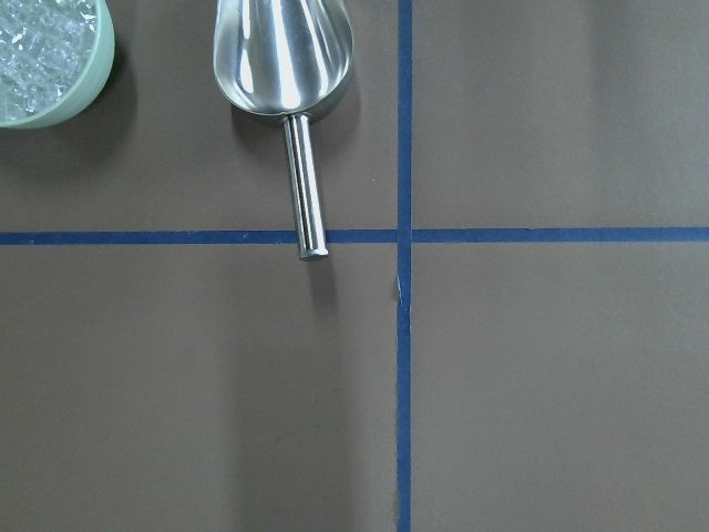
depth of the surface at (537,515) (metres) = 0.358
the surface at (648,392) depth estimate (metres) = 0.354
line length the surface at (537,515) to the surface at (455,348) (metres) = 0.129
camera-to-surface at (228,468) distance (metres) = 0.378
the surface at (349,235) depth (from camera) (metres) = 0.375
